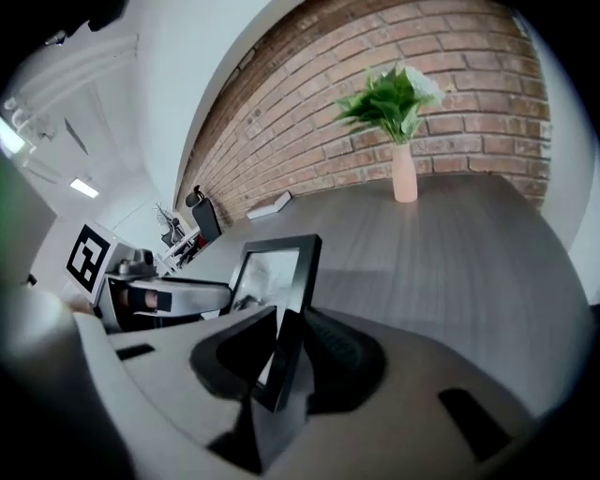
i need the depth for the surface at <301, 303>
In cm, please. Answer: ~10.8 centimetres
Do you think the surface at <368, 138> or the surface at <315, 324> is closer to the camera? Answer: the surface at <315, 324>
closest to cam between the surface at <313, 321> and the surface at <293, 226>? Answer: the surface at <313, 321>
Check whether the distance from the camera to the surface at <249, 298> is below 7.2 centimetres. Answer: nope
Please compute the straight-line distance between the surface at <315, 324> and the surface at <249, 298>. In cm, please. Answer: ~7.8 centimetres
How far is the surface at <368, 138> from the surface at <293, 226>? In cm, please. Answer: ~39.7 centimetres
